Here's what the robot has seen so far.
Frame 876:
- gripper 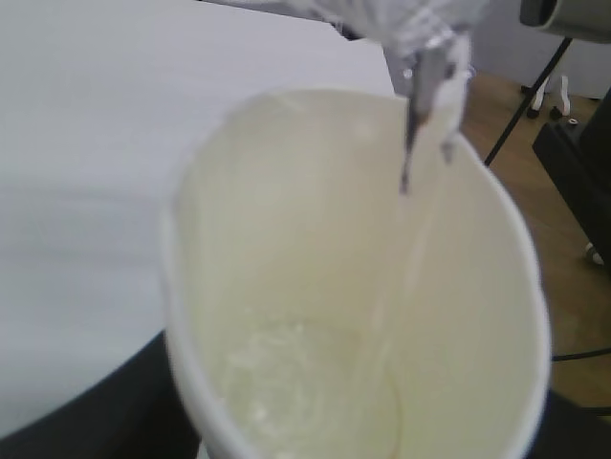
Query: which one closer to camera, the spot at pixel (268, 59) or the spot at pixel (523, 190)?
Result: The spot at pixel (268, 59).
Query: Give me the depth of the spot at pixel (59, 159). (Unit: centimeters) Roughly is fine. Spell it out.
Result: Twenty-eight centimetres.
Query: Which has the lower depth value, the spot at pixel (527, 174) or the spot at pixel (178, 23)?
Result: The spot at pixel (178, 23).
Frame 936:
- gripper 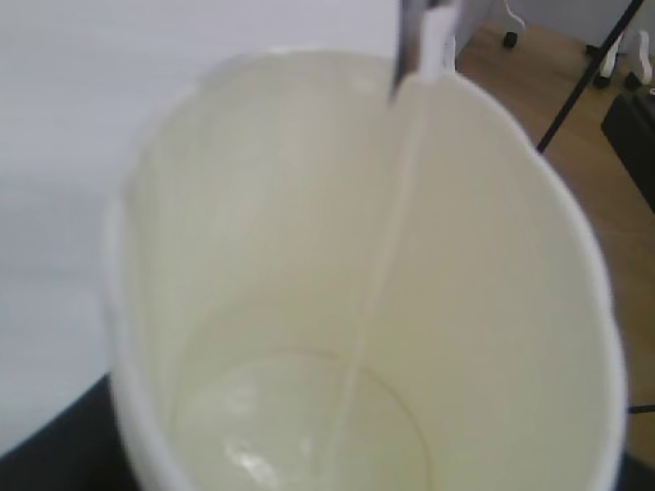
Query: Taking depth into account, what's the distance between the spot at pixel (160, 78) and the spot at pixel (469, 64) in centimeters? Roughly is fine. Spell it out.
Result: One hundred sixty-four centimetres.
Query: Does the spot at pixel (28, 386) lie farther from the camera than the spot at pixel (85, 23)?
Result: Nope.
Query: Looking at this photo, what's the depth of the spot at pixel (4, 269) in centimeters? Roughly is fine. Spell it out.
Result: Twenty-three centimetres.
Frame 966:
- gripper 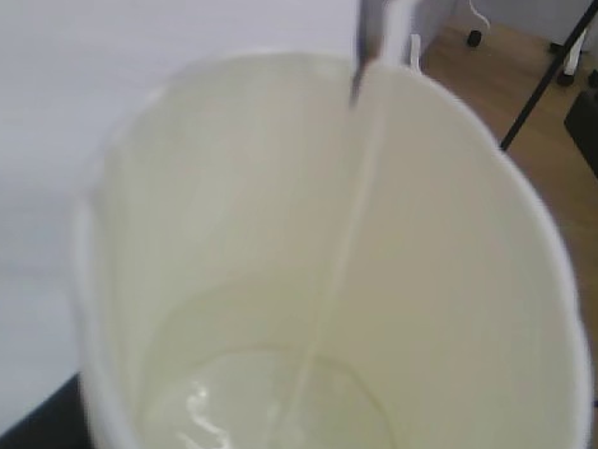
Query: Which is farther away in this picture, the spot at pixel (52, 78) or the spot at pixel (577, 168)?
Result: The spot at pixel (577, 168).
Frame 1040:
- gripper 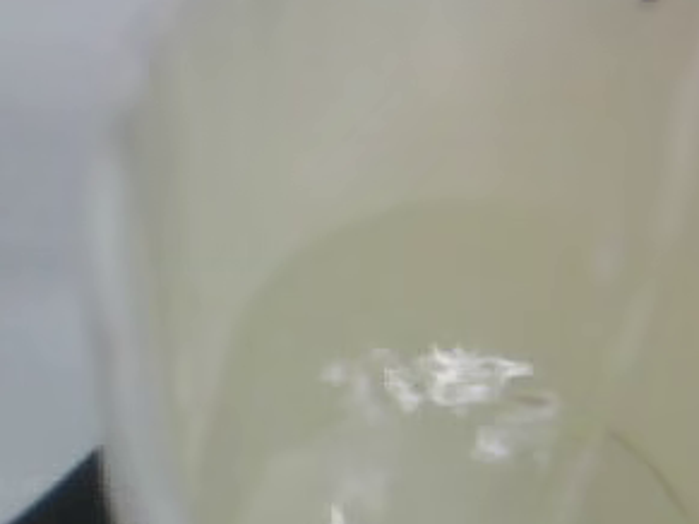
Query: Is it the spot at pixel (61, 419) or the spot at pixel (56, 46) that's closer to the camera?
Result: The spot at pixel (61, 419).
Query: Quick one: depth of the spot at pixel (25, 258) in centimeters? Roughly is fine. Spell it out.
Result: Twenty-four centimetres.
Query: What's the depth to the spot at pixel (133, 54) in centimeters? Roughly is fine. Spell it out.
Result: Twenty-eight centimetres.
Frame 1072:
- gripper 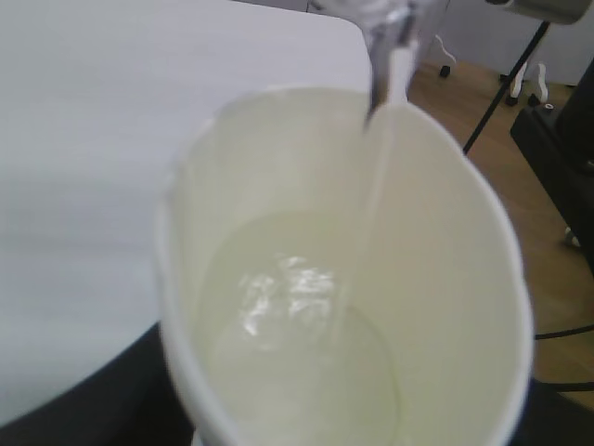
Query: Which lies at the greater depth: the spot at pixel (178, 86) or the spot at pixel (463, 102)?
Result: The spot at pixel (463, 102).
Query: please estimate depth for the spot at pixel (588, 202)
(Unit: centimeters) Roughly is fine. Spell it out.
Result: Twenty-nine centimetres.
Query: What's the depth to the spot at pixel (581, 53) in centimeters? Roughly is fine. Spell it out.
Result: One hundred ninety-three centimetres.
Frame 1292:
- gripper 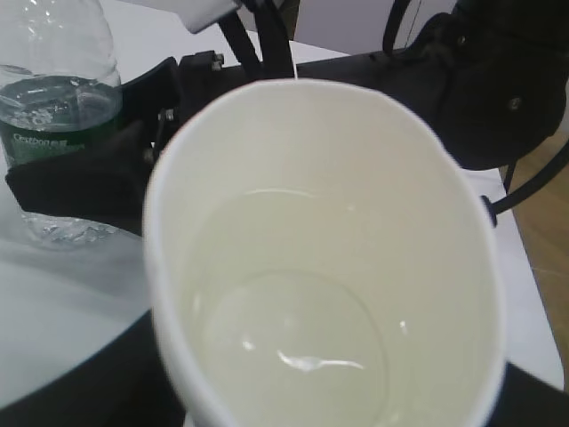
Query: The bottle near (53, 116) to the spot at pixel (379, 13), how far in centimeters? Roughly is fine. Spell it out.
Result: One hundred twenty-seven centimetres.
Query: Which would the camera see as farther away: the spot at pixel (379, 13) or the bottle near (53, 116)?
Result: The spot at pixel (379, 13).
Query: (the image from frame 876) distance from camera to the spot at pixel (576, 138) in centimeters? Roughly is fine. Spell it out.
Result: Thirty-five centimetres.
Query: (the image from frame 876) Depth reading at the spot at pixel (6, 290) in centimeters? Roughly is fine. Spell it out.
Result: Twenty-one centimetres.
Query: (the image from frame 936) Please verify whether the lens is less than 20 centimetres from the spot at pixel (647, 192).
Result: Nope.
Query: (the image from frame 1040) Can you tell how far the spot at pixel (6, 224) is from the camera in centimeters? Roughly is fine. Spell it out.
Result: Twenty-four centimetres.
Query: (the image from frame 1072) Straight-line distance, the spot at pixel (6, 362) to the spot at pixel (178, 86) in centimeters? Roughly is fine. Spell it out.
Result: Twenty-three centimetres.
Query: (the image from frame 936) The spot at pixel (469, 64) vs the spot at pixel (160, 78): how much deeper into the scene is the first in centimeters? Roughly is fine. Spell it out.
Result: One hundred fifty centimetres.
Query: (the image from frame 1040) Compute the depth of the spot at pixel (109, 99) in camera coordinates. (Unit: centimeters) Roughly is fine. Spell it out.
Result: Twenty-seven centimetres.
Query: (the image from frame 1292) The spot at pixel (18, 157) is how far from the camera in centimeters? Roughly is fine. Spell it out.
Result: Twenty centimetres.
